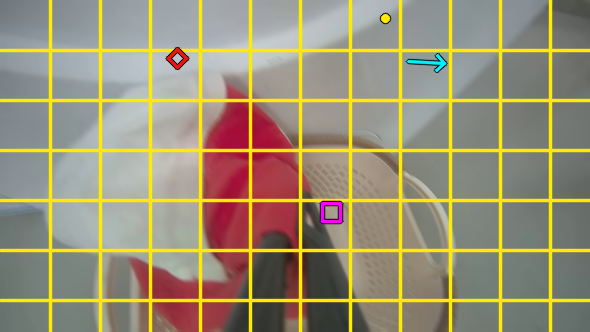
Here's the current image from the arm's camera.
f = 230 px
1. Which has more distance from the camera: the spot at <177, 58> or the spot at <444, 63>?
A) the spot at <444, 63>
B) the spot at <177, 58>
A
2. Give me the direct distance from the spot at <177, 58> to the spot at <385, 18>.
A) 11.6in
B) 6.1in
B
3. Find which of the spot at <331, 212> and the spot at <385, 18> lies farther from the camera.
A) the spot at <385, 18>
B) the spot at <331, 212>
B
